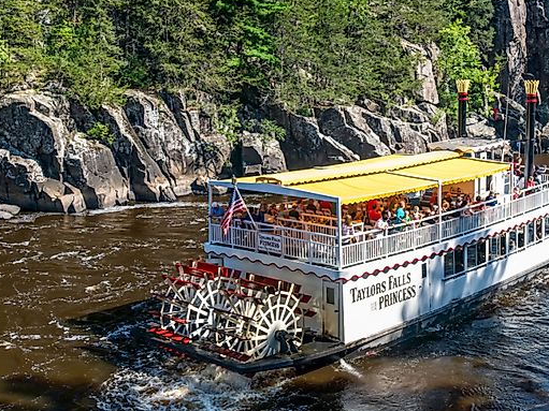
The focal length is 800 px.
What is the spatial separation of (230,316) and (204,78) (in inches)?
1451

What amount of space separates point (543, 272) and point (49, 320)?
20.1 m

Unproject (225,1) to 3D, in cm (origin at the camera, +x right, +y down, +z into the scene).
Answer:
(-379, -1566, 6128)

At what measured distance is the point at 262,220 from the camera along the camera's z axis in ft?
86.3

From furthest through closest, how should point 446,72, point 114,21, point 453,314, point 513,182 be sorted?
point 446,72 → point 114,21 → point 513,182 → point 453,314

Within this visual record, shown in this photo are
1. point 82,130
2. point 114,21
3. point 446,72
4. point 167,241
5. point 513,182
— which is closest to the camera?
point 513,182

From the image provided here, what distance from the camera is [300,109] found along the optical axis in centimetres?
6109

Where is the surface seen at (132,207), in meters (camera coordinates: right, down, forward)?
(-8.56, 0.13, 48.25)

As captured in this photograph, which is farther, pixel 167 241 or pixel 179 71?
pixel 179 71

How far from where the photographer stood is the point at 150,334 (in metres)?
25.5

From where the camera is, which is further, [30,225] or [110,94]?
[110,94]

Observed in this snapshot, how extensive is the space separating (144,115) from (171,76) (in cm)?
567

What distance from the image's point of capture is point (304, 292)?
2435 centimetres

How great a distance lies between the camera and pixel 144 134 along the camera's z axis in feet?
172

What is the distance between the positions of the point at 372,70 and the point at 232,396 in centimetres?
4990

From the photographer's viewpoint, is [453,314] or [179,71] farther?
[179,71]

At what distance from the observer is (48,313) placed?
2907 cm

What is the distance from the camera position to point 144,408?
21266mm

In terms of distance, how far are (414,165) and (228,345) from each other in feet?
35.6

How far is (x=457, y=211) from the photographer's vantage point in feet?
92.2

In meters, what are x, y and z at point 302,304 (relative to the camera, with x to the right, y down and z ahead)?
(0.84, 2.98, 24.18)

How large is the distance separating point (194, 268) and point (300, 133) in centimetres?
3509

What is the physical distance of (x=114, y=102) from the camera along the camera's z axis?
52703 mm
